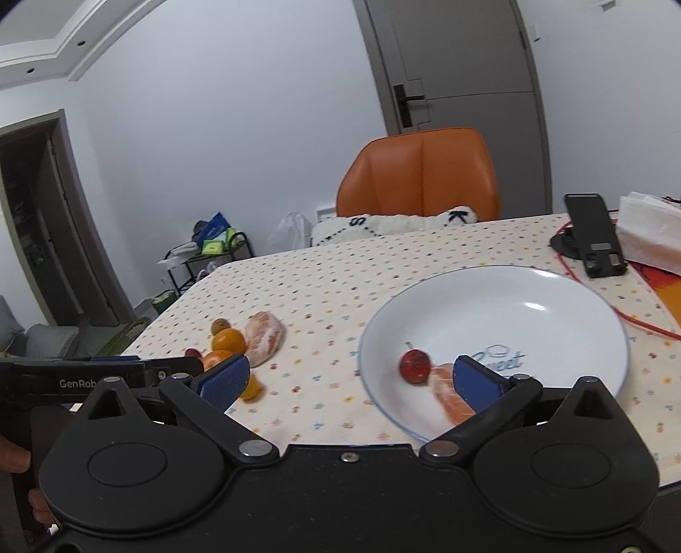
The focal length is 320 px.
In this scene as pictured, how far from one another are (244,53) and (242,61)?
2.22 inches

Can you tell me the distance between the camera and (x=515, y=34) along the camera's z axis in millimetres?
1123

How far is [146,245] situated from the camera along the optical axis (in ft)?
7.24

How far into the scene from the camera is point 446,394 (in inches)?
7.34

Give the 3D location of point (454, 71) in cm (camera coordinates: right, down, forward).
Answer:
(53.9, -108.8, 131.6)

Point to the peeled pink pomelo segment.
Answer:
(447, 392)

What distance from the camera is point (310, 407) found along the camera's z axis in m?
0.24

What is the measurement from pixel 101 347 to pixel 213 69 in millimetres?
2352

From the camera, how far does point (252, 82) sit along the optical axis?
4.982 ft

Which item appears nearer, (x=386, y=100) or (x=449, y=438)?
(x=449, y=438)

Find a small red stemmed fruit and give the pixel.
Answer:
(415, 365)

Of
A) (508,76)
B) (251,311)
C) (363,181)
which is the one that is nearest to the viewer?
(251,311)

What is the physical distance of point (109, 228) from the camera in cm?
214.1

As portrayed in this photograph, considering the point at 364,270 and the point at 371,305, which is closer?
the point at 371,305

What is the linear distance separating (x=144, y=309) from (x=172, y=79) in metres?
1.94

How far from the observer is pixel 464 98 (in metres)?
1.38

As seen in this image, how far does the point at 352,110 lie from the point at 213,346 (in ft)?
5.18

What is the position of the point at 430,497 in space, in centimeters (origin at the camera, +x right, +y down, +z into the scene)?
(1.3, 3.6, 4.3)

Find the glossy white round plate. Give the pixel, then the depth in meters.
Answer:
(532, 289), 0.260 meters

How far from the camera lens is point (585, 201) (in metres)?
0.32
